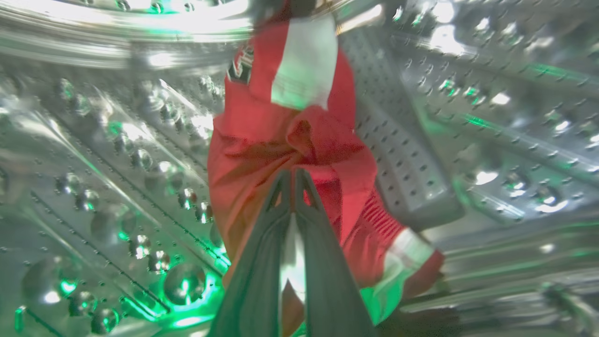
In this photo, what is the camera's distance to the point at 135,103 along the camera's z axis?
0.25 meters

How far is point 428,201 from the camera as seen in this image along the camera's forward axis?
0.18 metres

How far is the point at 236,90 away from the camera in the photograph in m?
0.17

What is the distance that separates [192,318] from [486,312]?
0.24 meters

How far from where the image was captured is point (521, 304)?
16.5cm

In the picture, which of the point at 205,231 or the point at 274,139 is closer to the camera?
the point at 274,139

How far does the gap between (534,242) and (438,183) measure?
3.74 inches

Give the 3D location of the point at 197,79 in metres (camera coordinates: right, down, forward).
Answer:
(-0.117, -0.098, 0.271)

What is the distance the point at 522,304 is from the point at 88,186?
373 mm

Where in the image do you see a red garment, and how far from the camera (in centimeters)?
(261,141), 16.4 centimeters

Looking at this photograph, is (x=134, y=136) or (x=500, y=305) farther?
(x=134, y=136)

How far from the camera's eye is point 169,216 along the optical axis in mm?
222

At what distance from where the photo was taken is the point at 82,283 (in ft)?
0.60

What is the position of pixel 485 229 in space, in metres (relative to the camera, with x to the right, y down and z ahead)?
(0.165, 0.059, 0.199)

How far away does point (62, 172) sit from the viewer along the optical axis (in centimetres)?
20.2

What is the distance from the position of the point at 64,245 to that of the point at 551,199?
404 millimetres

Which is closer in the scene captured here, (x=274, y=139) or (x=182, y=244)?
(x=274, y=139)

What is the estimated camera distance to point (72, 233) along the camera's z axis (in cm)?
19.1
